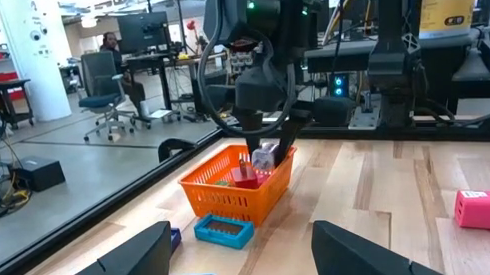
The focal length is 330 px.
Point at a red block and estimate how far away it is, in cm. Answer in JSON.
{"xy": [483, 207], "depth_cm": 32.1}
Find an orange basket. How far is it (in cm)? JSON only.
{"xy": [245, 204], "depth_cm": 38.1}
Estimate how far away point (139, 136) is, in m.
4.337
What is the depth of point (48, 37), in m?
4.961
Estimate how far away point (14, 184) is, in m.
3.079
